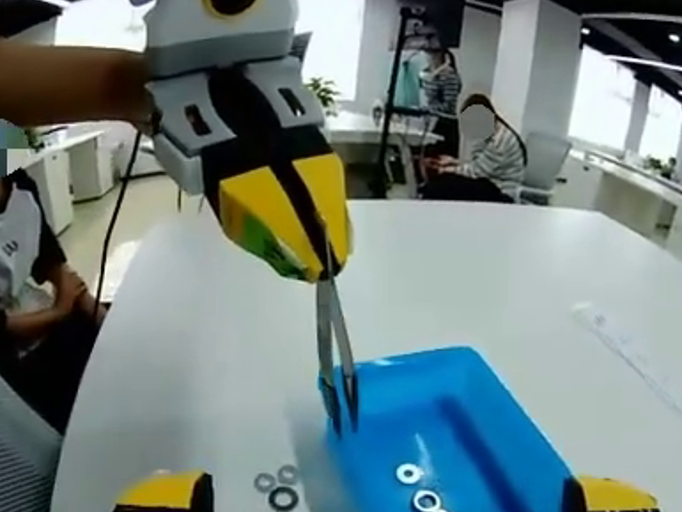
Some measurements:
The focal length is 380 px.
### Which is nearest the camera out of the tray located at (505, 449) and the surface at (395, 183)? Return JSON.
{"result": "tray located at (505, 449)"}

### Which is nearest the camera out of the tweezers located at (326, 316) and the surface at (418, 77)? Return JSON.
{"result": "tweezers located at (326, 316)"}

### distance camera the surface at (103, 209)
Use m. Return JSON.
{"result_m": 3.115}

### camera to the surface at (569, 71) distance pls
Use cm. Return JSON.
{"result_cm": 339.3}

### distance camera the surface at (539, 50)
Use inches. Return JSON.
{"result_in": 127.8}

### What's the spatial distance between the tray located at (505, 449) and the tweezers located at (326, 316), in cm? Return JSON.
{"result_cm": 17.4}

